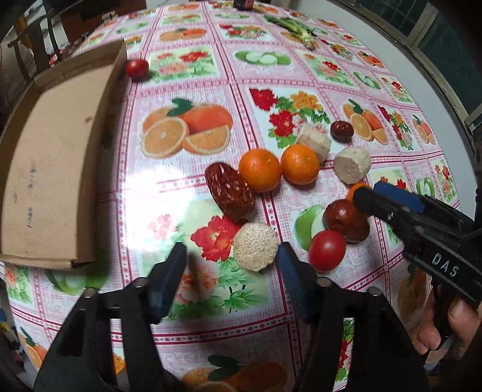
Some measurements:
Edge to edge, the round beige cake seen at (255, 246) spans 3 cm.
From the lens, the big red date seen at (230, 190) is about 12 cm away.
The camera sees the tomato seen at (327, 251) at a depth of 12 cm.
